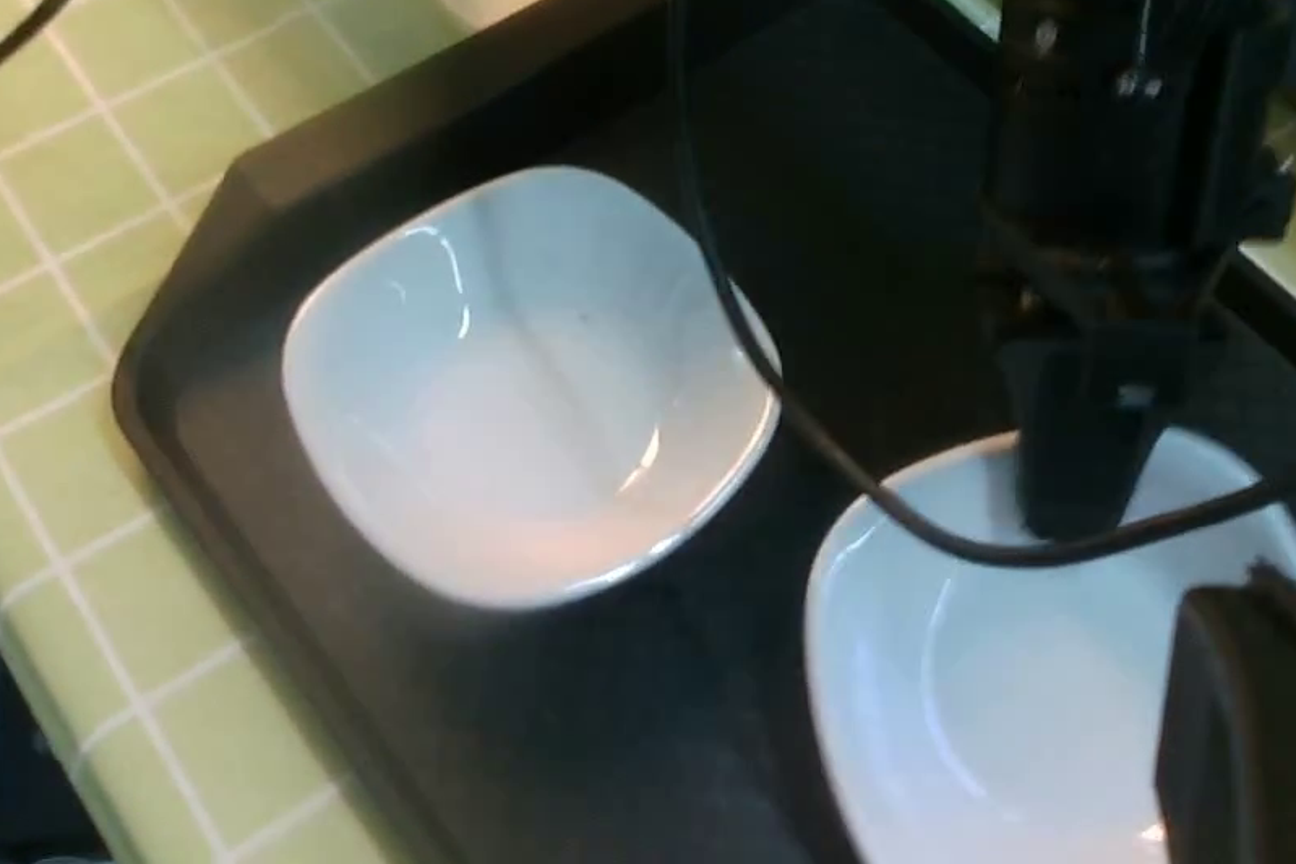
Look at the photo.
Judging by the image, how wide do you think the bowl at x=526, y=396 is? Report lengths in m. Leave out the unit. 0.121
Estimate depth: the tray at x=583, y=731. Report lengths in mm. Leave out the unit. 386
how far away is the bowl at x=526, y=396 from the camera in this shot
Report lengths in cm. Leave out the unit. 43.4
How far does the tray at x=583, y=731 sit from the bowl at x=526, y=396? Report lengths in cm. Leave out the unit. 10.0
